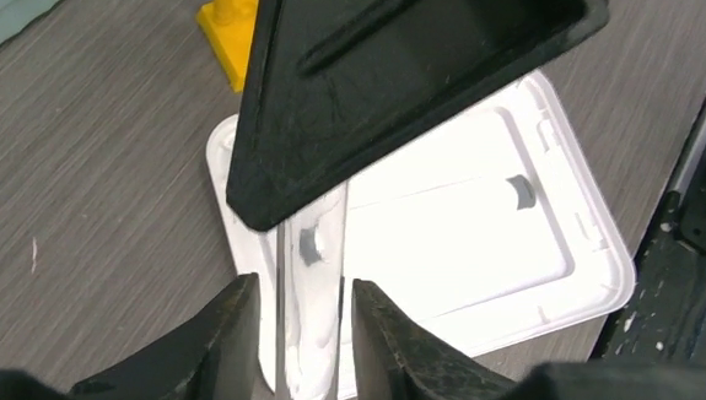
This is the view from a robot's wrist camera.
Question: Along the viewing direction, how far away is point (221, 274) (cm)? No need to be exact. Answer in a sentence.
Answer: From the viewpoint of this photo, point (221, 274) is 37 cm away.

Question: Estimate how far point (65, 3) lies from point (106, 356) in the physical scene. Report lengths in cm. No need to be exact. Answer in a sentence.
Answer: A straight line from point (106, 356) to point (65, 3) would be 29 cm long.

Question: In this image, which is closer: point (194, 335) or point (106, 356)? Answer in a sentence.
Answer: Checking point (194, 335) against point (106, 356), the one with less depth is point (194, 335).

